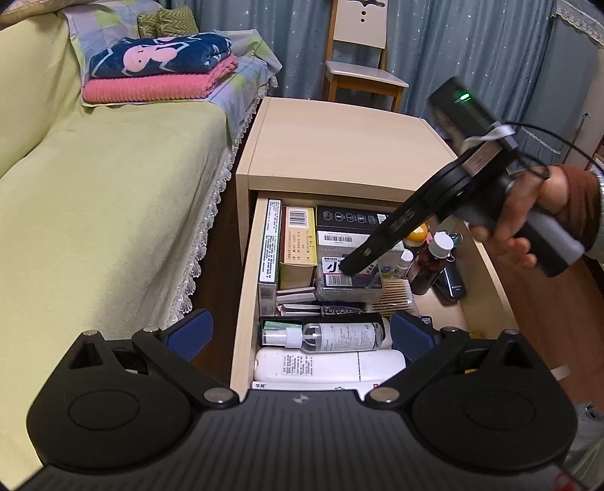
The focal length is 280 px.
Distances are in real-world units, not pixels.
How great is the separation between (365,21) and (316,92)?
548 millimetres

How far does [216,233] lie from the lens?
0.935 metres

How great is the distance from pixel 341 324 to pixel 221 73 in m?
0.953

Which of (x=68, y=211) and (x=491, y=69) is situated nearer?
(x=68, y=211)

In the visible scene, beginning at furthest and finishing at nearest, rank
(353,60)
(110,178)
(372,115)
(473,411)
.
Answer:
(353,60)
(372,115)
(110,178)
(473,411)

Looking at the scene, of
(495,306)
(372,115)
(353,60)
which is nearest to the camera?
(495,306)

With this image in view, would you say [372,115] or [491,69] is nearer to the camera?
[372,115]

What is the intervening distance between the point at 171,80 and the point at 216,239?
0.566 meters

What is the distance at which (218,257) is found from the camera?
0.867 meters

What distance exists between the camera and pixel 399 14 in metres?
1.128

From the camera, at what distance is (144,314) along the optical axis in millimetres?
390

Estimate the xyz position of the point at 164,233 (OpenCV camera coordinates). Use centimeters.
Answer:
(-26.0, -2.0, 47.3)

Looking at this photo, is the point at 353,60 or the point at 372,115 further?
the point at 353,60

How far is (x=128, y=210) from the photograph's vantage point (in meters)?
0.402

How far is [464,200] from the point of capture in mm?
180

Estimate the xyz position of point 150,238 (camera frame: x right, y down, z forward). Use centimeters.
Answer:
(-26.5, -1.0, 43.2)

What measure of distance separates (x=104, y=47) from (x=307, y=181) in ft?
3.060

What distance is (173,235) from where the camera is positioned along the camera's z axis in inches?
20.15

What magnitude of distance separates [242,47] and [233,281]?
119.0 cm

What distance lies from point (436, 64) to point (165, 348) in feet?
6.075

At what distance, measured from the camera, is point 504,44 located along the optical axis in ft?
3.472

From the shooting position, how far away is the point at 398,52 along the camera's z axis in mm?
1306

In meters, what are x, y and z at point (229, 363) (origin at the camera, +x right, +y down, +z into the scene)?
(-0.187, 0.293, 0.637)
